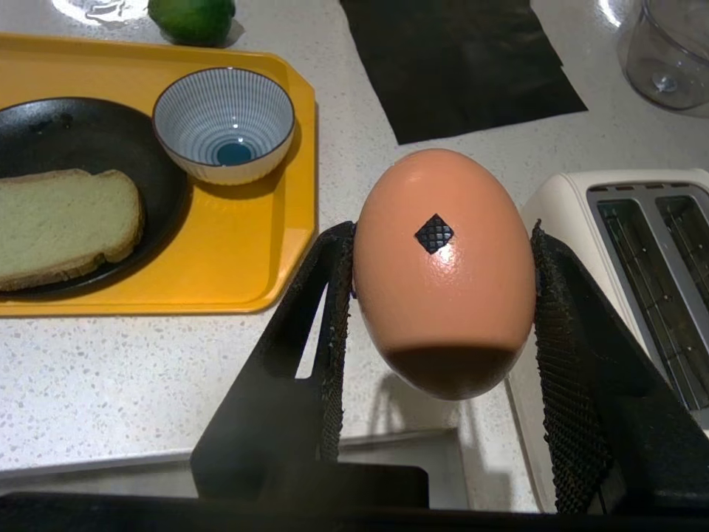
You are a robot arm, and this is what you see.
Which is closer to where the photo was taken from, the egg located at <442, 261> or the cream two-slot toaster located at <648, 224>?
The egg is in front.
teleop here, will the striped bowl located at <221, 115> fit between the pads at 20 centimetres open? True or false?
True.
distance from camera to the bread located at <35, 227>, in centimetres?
The bread located at <35, 227> sits about 36.2 centimetres away.
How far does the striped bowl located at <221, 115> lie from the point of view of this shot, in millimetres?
It's 444 millimetres away.
